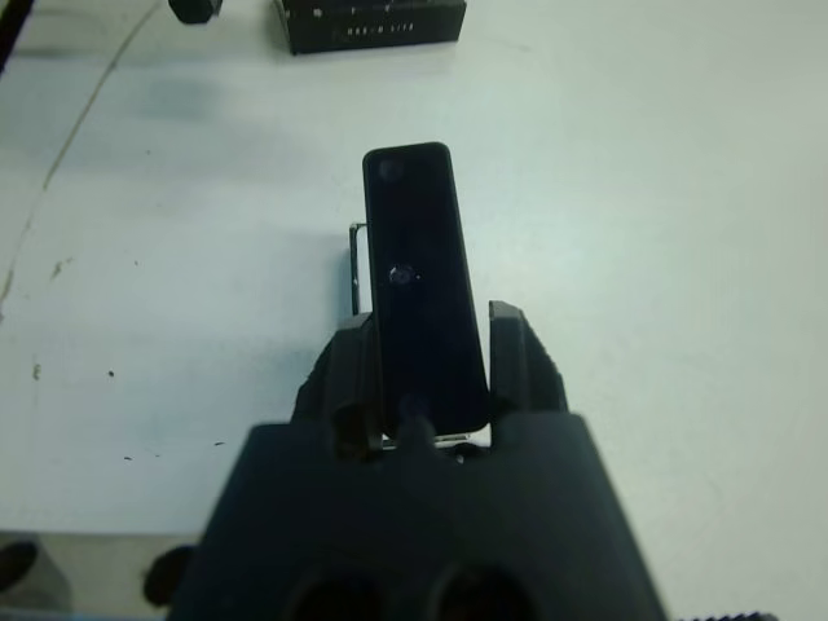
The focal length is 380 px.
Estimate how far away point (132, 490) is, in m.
0.165
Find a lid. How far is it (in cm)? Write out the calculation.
Pixel: (377, 23)
Opposite edges: (285, 27), (461, 27)
Span in pixels = 461 - 285 = 176 px
True span ~ 11.8 cm
Depth = focal length * true span / span in pixels = 380 * 11.8 / 176 = 25.5 cm
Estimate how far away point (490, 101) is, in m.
0.265
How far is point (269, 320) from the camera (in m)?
0.196
